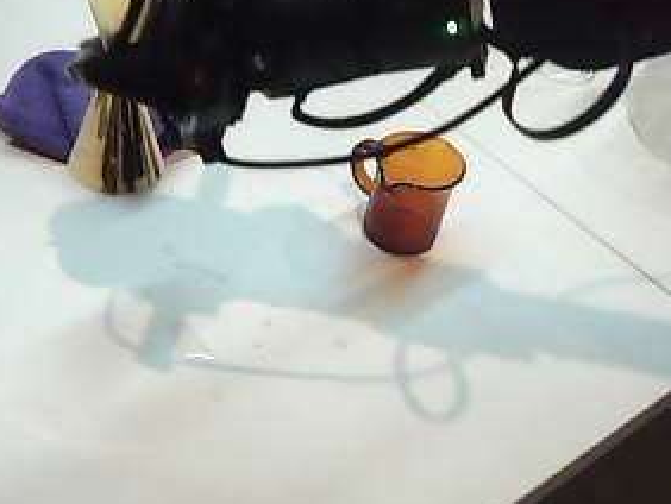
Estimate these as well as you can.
the spot at pixel <146, 267> depth estimate:
66.8 centimeters
viewer distance to the spot at pixel <441, 498>:
58.5 centimeters
camera depth of the spot at pixel <129, 376>:
60.6 centimeters
depth of the spot at pixel <53, 43>:
82.0 centimeters
